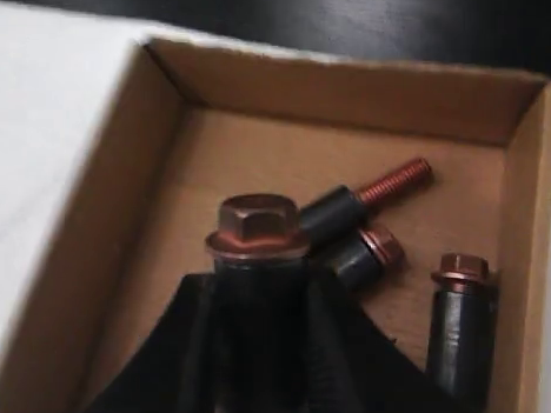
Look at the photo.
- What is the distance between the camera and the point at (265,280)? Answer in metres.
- 0.100 m
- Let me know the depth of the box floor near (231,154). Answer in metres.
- 0.226 m
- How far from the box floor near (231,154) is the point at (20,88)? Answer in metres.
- 0.107 m
